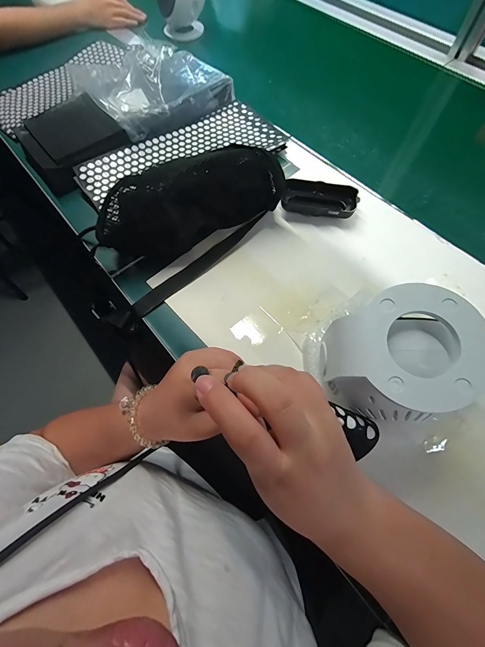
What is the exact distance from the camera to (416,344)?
215 mm

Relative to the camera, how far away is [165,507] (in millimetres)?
246

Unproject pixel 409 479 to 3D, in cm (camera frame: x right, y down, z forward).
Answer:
(17.1, 15.9, 29.1)

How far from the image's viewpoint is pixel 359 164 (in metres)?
0.484

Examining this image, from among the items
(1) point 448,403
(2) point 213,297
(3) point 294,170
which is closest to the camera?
(1) point 448,403

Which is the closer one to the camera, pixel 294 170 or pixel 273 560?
pixel 273 560

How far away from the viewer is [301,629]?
0.703 feet

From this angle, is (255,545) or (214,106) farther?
(214,106)

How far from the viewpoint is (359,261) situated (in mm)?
392

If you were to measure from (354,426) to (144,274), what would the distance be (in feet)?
1.041

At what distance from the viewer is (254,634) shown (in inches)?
7.34

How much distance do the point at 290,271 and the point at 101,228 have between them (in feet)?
0.807

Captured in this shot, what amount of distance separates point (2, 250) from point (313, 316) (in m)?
1.486

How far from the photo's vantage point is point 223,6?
1.795 m

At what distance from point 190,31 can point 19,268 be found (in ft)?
3.691

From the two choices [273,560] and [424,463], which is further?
[424,463]

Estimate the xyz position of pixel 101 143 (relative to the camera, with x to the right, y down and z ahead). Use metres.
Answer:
(-0.224, -0.285, 0.452)

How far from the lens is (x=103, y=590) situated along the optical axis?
18.5 centimetres

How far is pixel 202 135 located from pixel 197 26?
41.1 cm

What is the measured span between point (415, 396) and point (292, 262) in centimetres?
24.6

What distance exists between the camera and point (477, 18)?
1.835 ft

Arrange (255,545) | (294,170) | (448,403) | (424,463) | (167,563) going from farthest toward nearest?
(294,170), (424,463), (255,545), (167,563), (448,403)

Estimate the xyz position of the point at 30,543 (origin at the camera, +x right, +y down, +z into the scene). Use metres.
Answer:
(-0.143, 0.148, 0.192)
